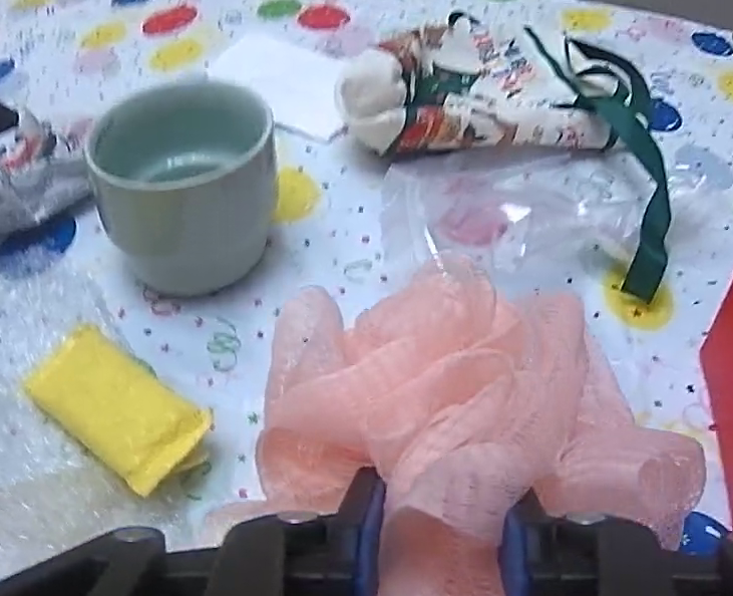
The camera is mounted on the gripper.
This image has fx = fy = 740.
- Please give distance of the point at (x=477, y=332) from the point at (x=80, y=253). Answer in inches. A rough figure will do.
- 12 inches.
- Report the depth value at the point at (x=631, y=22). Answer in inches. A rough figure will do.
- 23 inches.
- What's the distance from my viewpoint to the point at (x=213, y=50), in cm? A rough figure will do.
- 53 centimeters.
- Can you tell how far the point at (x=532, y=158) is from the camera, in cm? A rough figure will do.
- 43 centimeters.
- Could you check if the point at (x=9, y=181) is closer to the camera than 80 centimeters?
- Yep.
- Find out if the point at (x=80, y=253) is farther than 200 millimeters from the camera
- Yep.
